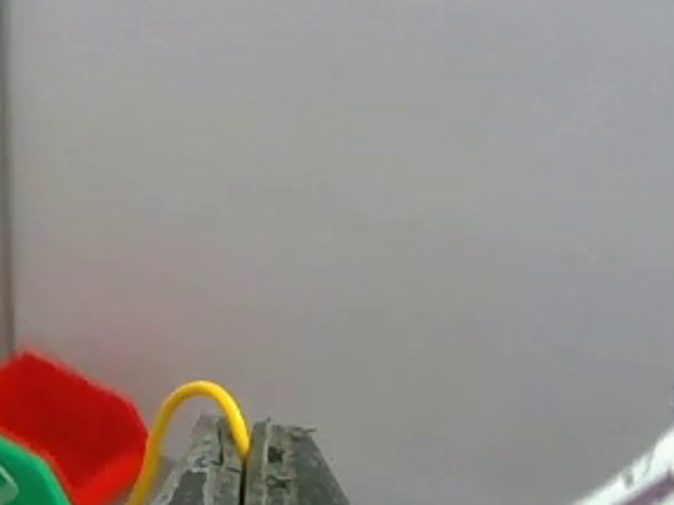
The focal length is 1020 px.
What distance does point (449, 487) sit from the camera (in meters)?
1.01

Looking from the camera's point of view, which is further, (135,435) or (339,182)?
(135,435)

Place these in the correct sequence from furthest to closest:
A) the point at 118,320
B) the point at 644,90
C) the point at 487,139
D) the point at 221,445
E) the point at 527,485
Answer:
the point at 118,320, the point at 527,485, the point at 487,139, the point at 644,90, the point at 221,445

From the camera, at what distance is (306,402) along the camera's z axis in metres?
1.02

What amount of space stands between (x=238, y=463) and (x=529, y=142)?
749mm

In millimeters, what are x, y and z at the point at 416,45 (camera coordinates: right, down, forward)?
(63, -166, 836)

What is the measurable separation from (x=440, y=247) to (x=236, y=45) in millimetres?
250

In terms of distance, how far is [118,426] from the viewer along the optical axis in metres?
1.00

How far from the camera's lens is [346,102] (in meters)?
0.87

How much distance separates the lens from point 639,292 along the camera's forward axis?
2.843ft

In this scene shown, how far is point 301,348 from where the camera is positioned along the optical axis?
3.259ft

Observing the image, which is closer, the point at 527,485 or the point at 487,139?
the point at 487,139

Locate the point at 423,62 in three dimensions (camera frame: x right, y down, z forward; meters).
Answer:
(0.069, -0.153, 0.840)

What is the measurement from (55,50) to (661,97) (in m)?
0.53

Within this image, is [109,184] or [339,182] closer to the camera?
[339,182]

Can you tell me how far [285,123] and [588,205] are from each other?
10.49 inches

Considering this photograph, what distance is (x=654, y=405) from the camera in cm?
90.4

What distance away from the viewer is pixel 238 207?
3.115 feet

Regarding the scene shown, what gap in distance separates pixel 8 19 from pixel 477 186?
1.505ft

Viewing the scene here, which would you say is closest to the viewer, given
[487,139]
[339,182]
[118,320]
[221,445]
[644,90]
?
[221,445]

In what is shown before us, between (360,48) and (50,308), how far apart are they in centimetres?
45.5

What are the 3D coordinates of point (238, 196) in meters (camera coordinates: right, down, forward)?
(-0.093, -0.052, 0.945)

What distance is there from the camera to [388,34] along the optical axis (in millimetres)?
838
